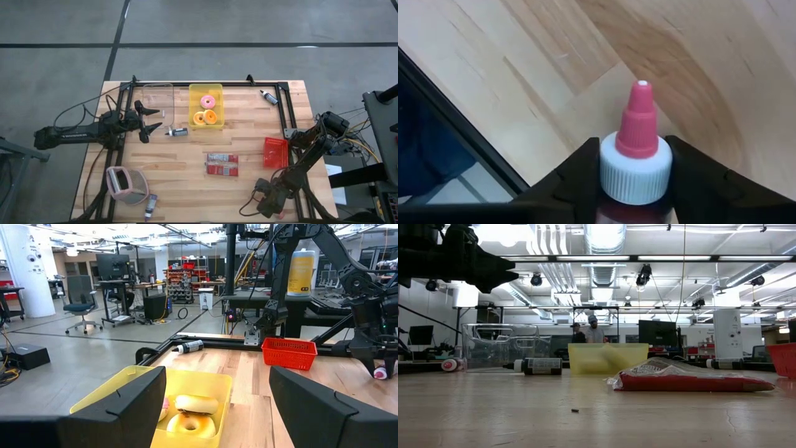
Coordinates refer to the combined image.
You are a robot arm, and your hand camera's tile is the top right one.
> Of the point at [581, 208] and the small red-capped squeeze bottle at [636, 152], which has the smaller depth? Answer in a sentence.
When the point at [581, 208] and the small red-capped squeeze bottle at [636, 152] are compared by distance to the camera, the closer is the point at [581, 208].
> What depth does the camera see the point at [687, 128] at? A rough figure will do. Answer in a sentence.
The point at [687, 128] lies at roughly 4 inches from the camera.
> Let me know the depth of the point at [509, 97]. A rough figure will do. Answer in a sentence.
Along the camera's viewing axis, the point at [509, 97] is 5 inches out.
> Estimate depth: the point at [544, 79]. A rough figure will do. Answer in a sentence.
The range from the camera to the point at [544, 79] is 5 inches.
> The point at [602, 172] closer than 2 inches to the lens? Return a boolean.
false
